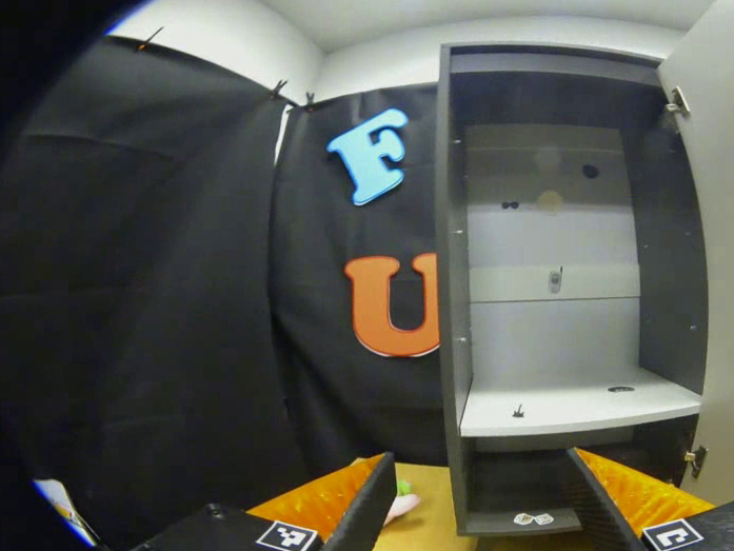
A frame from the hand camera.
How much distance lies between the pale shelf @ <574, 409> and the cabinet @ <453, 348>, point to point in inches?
7.7 inches.
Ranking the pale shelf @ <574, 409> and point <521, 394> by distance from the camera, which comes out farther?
Point <521, 394>.
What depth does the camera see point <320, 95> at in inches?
46.5 inches.
